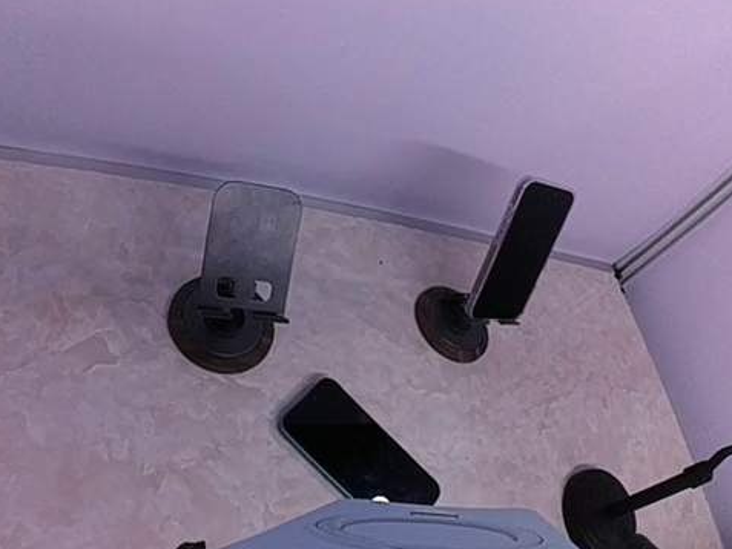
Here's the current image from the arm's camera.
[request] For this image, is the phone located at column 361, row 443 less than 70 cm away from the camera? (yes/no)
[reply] Yes
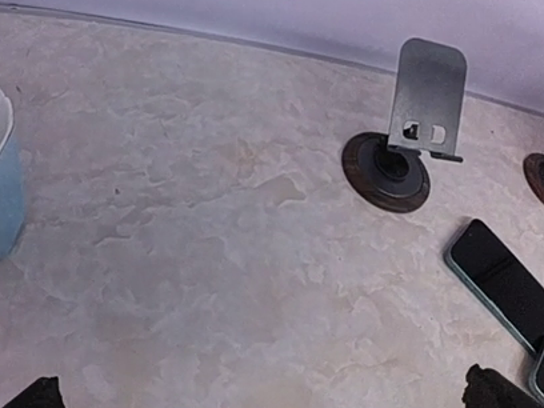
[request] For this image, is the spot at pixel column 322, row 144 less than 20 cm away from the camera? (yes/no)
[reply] No
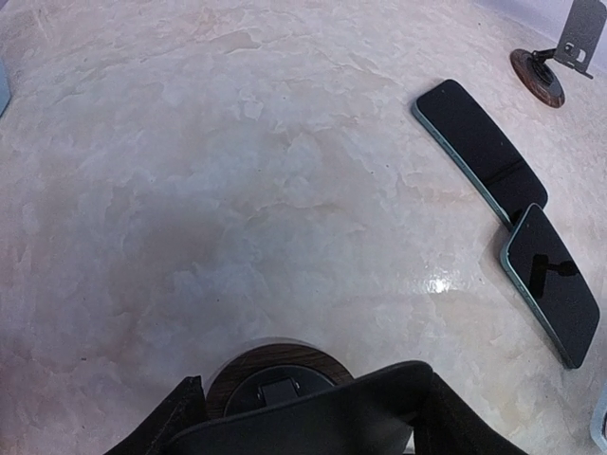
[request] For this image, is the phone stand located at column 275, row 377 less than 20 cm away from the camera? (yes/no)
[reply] Yes
